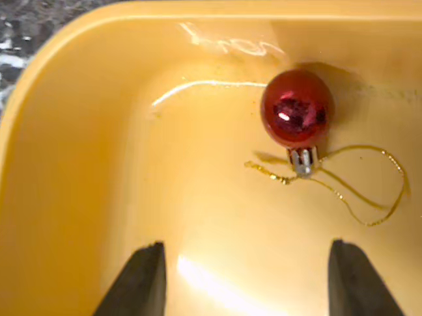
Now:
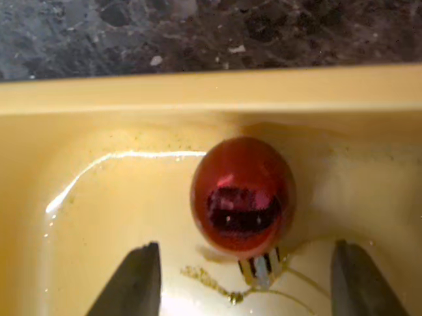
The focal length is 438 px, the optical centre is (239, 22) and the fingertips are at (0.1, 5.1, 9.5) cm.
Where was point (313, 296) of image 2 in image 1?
[338, 186]
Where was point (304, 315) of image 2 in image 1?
[331, 196]
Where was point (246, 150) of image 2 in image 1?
[302, 77]
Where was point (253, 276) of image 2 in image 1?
[299, 166]
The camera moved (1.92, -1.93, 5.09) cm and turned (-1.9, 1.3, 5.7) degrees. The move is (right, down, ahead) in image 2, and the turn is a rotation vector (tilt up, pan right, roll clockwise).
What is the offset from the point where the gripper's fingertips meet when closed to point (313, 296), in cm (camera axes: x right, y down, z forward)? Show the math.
Match in image 1: (338, 186)
Lens distortion: small
Corrected for the turn = (338, 186) rotated by (1.9, -1.3, -5.7) degrees = (341, 159)
Parallax in y = 159 − 296 = -137 px
Pixels from centre = 159 − 22 = 137 px
Depth = (focal length × move down − pixels from centre × move ahead) ÷ parallax = (438 × (-1.93) − 137 × 5.09) ÷ (-137) = (-845.34 − 697.33) ÷ (-137) = -1542.67 ÷ (-137) = 11.3 cm
Right of the camera ≈ 1.9 cm
Down from the camera ≈ 6.6 cm
Offset = (right, down, depth) − fingertips = (1.9, 6.6, 11.3) − (0.1, 5.1, 9.5) = (1.8, 1.5, 1.8) cm
Would the fingertips close on that exact spot? no
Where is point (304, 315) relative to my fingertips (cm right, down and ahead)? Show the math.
Match in image 1: (331, 196)
Lens distortion: small
Corrected for the turn = (331, 196) rotated by (1.9, -1.3, -5.7) degrees = (335, 169)
Parallax in y = 169 − 315 = -146 px
Pixels from centre = 169 − 22 = 147 px
Depth = (focal length × move down − pixels from centre × move ahead) ÷ parallax = (438 × (-1.93) − 147 × 5.09) ÷ (-146) = (-845.34 − 748.23) ÷ (-146) = -1593.57 ÷ (-146) = 10.9 cm
Right of the camera ≈ 1.6 cm
Down from the camera ≈ 6.8 cm
Offset = (right, down, depth) − fingertips = (1.6, 6.8, 10.9) − (0.1, 5.1, 9.5) = (1.5, 1.7, 1.4) cm
Would the fingertips close on that exact spot? no
